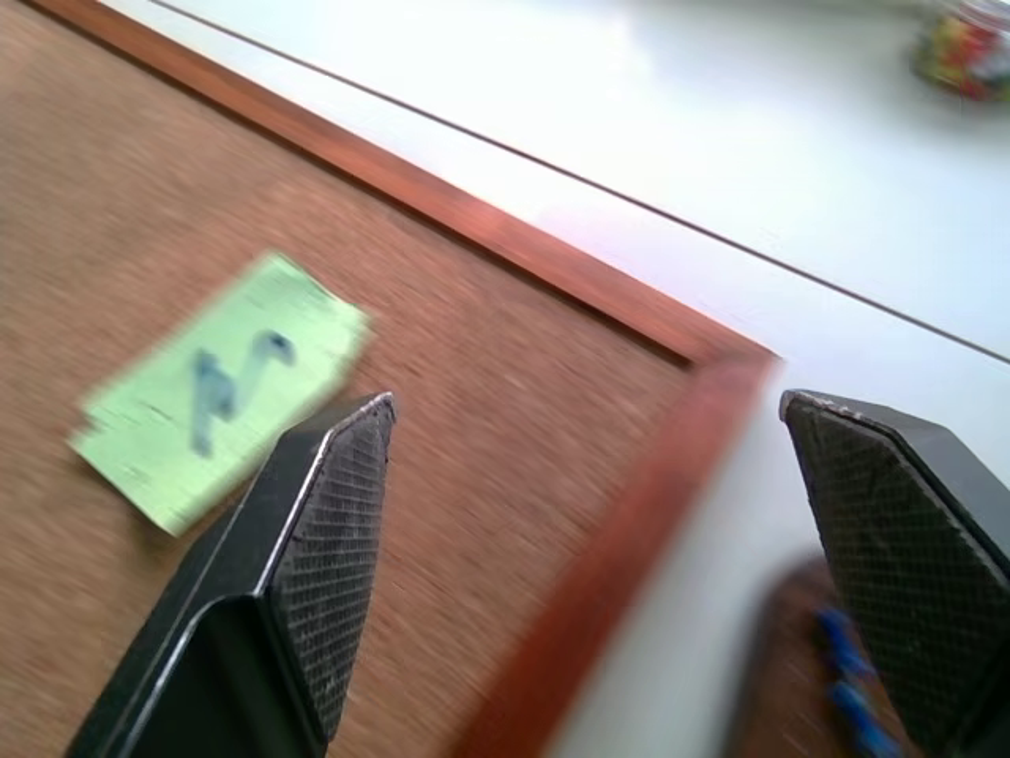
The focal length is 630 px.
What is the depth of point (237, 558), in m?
0.060
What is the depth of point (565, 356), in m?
0.179
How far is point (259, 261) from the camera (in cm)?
19.6
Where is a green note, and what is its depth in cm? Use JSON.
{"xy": [174, 438], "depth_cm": 16.0}
